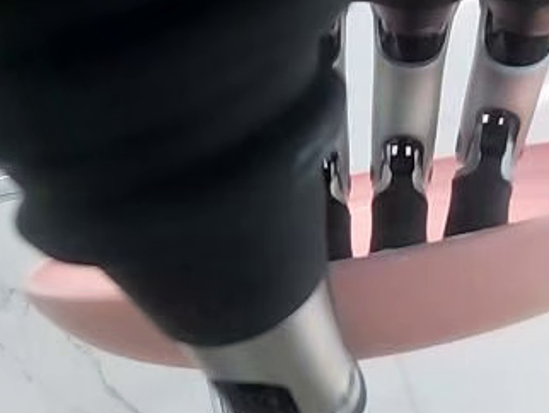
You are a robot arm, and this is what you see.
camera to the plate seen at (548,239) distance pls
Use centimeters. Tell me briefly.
Roughly 8.0 centimetres from the viewpoint.

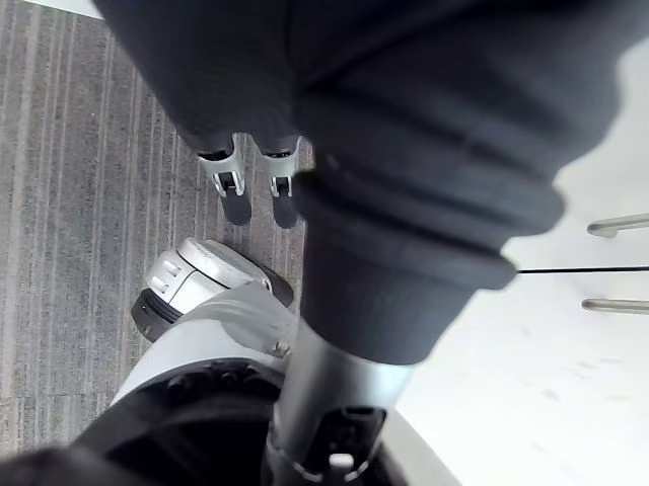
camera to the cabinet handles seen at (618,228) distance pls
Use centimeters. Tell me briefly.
Roughly 25.1 centimetres from the viewpoint.

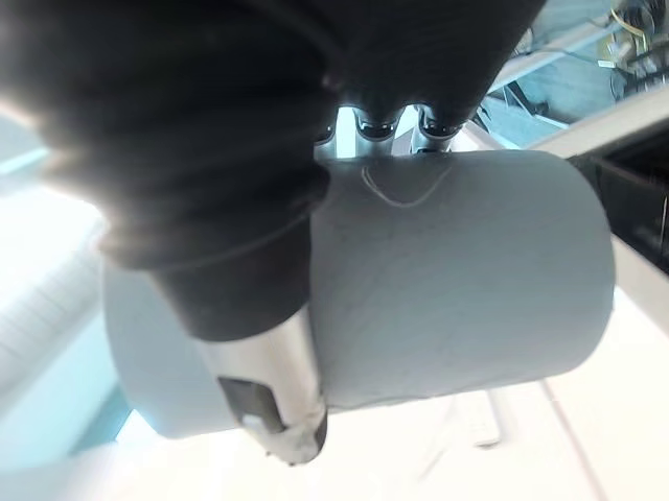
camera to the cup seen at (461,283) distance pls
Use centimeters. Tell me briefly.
Roughly 9.4 centimetres from the viewpoint.

